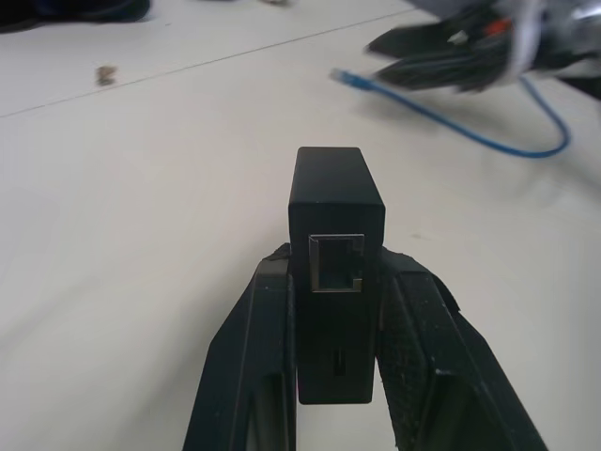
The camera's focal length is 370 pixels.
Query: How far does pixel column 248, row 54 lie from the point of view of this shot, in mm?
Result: 327
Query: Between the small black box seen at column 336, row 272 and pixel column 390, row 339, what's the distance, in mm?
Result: 17
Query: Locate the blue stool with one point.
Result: blue stool not found
